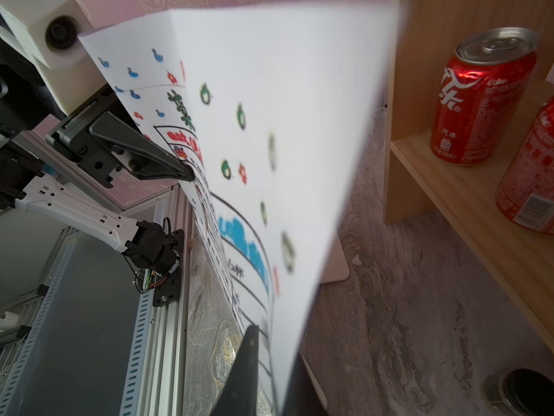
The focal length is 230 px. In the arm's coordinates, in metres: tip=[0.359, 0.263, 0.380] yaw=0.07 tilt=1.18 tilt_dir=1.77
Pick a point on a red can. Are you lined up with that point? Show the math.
Red can: pixel (489, 70)
Going straight down, the gripper lands at: (266, 337)
Offset right in the picture ≈ 0.188 m
Offset up in the picture ≈ 0.189 m
Picture right, in the arm's axes = (cos(yaw), sin(yaw)) = (cos(0.07), sin(0.07)) = (0.998, 0.070)
Picture up, in the arm's axes = (-sin(yaw), cos(yaw)) = (-0.070, 0.998)
Move = offset right × picture right + offset up × picture up = 0.188 × (0.998, 0.070) + 0.189 × (-0.070, 0.998) = (0.174, 0.202) m
Goal = tip + move = (0.359, 0.263) + (0.174, 0.202) = (0.533, 0.465) m
Length of the move = √(0.174² + 0.202²) = 0.267 m
Lined up (within 0.02 m)? 0.267 ≥ 0.02, so no
